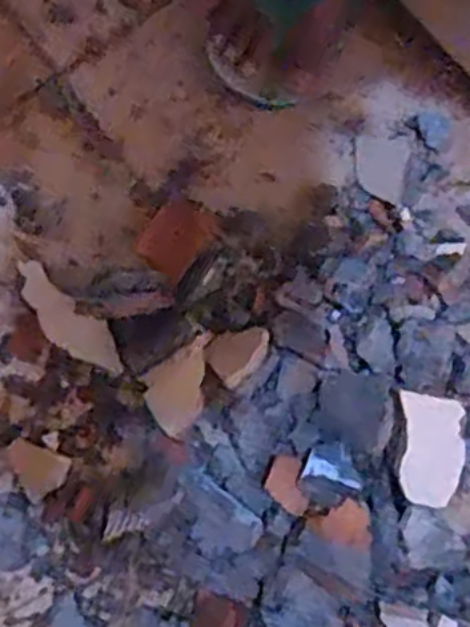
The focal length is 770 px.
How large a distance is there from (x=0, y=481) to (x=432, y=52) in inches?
17.83

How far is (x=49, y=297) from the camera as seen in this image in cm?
57.7

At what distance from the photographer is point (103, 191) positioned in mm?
597

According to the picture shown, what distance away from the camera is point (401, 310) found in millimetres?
549

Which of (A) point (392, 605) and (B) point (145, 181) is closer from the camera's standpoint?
(A) point (392, 605)

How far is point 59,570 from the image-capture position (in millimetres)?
541

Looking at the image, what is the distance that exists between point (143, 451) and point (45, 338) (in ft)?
0.359

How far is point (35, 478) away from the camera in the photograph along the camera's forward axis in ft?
1.822

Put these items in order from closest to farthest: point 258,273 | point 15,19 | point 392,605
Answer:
point 392,605 < point 258,273 < point 15,19

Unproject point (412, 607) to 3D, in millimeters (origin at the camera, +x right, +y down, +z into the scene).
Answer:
(112, 183, 503)

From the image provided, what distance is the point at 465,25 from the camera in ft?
1.925

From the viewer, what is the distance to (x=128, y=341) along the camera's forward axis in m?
0.559

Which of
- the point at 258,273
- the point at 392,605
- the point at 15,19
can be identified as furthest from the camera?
the point at 15,19

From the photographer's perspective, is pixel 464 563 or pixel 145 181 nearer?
pixel 464 563

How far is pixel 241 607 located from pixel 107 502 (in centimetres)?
11.2

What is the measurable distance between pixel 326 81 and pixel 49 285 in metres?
0.265

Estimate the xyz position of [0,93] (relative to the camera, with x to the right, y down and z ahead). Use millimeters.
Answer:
(-190, -179, 620)

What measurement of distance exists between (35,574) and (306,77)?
406 millimetres

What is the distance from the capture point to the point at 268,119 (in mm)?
598

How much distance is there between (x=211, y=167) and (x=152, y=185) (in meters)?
0.048

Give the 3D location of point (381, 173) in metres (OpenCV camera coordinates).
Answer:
(0.112, -0.107, 0.578)

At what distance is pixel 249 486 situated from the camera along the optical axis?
0.530 metres

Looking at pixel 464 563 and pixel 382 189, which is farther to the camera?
pixel 382 189
